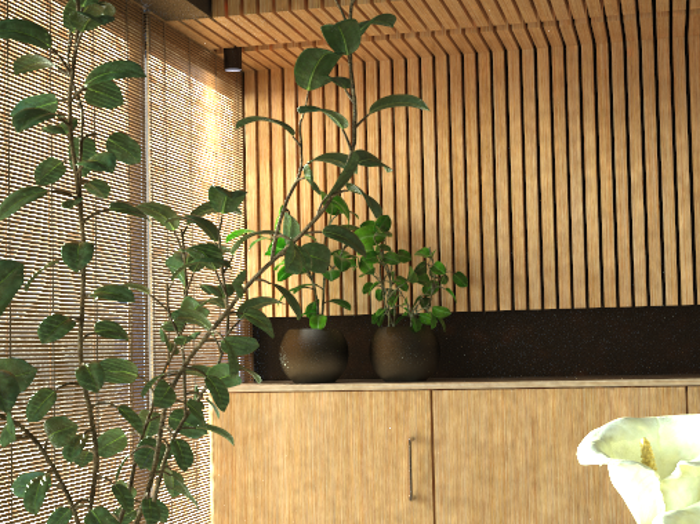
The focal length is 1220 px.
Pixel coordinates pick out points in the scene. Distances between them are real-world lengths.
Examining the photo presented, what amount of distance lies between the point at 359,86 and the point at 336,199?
2.69ft

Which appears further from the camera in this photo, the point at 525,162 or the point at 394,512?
the point at 525,162

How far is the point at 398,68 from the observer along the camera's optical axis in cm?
687

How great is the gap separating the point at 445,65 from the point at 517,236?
1036 mm

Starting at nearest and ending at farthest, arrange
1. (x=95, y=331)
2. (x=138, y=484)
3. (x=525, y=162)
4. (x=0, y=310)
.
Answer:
(x=0, y=310)
(x=95, y=331)
(x=138, y=484)
(x=525, y=162)

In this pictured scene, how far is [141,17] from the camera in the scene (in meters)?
5.76

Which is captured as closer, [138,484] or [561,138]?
[138,484]

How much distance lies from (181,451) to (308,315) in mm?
2448

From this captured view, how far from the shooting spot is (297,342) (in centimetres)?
643

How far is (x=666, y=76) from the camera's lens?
650 cm

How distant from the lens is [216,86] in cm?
668

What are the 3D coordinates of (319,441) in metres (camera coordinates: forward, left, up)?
(6.22, 0.15, -0.92)

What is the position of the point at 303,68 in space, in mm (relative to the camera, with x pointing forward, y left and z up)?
(4230, 161, 666)

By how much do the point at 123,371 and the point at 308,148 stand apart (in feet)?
7.26

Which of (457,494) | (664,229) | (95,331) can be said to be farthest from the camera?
(664,229)

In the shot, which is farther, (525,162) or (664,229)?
(525,162)

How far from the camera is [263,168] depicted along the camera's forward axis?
704 centimetres

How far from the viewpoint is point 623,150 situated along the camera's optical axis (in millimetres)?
6527

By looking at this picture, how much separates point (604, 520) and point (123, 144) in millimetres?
3029

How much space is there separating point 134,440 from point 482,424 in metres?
1.71

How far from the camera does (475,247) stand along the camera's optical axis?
22.0 feet

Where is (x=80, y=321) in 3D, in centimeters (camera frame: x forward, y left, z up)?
(418, 92, -21)

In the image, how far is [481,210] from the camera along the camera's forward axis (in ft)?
22.6
